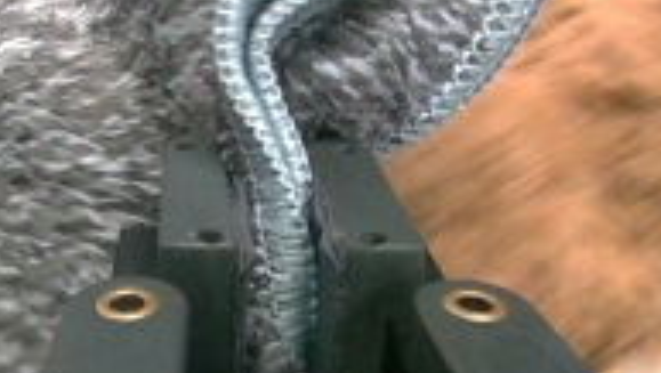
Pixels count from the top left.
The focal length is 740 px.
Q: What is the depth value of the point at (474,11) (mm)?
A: About 120 millimetres from the camera.
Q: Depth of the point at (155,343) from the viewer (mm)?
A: It's 67 millimetres away.
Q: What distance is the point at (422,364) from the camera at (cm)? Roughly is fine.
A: Estimated at 7 centimetres.
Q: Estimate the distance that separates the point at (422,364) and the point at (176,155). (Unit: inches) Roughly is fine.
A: Somewhere around 2 inches.
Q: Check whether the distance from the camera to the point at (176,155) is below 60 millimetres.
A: No
